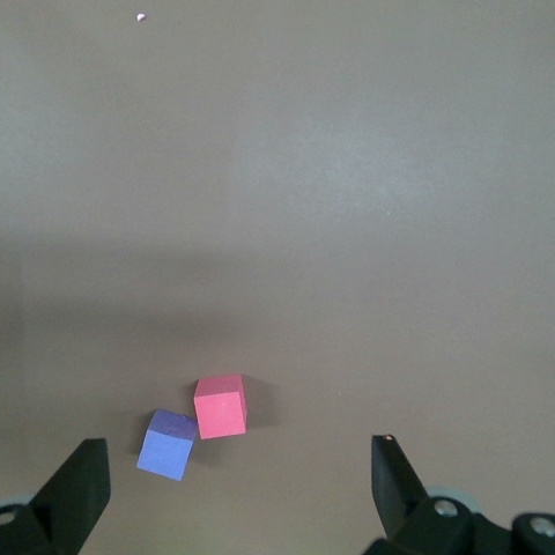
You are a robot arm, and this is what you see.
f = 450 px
the deep pink block at (220, 405) range from camera: 57.0 centimetres
required lateral move for the deep pink block at (220, 405): left
